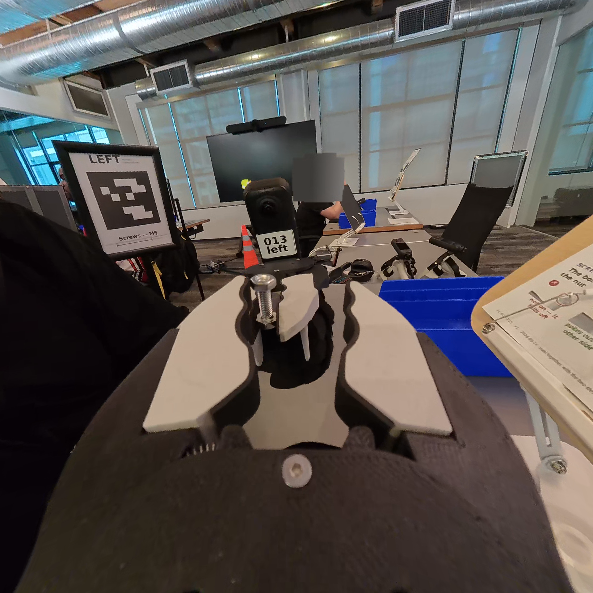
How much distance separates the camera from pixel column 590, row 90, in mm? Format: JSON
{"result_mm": 3632}
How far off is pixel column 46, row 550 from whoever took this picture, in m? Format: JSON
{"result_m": 0.043}
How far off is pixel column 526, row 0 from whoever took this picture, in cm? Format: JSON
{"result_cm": 300.9}
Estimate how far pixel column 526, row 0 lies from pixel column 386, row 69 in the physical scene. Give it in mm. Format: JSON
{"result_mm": 1680}
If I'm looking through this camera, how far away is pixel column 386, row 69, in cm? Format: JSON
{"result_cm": 404.3}
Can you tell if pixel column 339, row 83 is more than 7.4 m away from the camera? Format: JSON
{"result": false}
